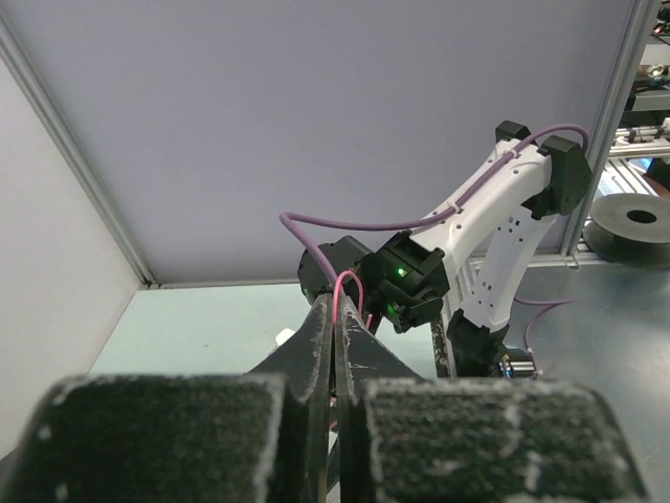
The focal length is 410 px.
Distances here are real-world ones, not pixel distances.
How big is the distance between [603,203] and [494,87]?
0.44 meters

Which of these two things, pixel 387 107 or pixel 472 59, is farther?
pixel 387 107

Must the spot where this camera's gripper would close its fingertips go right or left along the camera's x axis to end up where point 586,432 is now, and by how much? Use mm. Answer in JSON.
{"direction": "right", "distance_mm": 21}

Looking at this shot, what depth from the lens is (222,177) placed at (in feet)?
2.84

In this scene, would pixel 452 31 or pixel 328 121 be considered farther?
pixel 328 121

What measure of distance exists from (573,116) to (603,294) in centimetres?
36.1

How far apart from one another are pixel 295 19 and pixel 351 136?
222 mm

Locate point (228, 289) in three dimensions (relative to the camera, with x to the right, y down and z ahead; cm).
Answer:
(-26.3, 8.4, 98.1)

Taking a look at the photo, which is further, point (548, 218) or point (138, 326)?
point (138, 326)

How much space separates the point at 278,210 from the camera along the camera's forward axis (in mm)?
913

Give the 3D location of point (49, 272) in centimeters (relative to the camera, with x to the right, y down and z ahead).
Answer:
(-55.4, 3.5, 77.6)

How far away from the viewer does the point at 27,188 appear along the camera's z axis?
74.1 cm

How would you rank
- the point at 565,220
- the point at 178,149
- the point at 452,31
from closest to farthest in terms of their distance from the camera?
the point at 452,31, the point at 178,149, the point at 565,220

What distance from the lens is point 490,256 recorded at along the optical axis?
58.3 cm

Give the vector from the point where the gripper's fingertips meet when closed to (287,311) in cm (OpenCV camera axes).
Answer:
(-11.1, 10.9, 75.6)

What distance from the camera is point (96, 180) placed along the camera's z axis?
0.88 meters

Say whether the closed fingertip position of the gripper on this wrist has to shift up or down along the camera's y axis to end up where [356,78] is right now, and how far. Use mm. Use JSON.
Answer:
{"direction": "up", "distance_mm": 326}

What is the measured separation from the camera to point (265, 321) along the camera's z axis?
88.9 centimetres

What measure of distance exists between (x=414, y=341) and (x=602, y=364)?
329 millimetres

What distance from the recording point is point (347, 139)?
79.4 centimetres

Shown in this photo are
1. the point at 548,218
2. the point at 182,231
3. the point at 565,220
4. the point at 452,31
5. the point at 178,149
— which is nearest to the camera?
the point at 548,218

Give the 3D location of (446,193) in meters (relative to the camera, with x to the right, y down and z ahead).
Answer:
(0.226, -0.128, 0.855)

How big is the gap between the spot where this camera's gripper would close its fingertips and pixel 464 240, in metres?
0.31

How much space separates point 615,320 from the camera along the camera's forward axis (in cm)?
77.4

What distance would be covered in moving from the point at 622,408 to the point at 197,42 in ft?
3.03

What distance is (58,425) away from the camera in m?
0.03

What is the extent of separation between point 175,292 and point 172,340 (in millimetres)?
152
